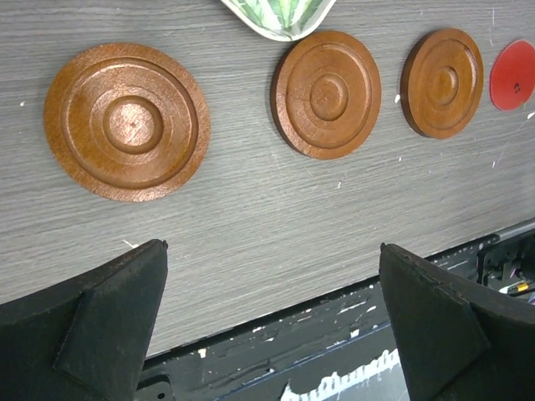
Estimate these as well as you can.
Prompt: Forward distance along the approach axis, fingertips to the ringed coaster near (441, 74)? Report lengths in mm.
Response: 255 millimetres.

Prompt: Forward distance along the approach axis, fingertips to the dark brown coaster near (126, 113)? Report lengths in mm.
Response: 127 millimetres.

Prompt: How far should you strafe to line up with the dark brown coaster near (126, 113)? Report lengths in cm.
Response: Left 10.3 centimetres.

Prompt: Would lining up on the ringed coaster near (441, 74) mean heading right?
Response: Yes.

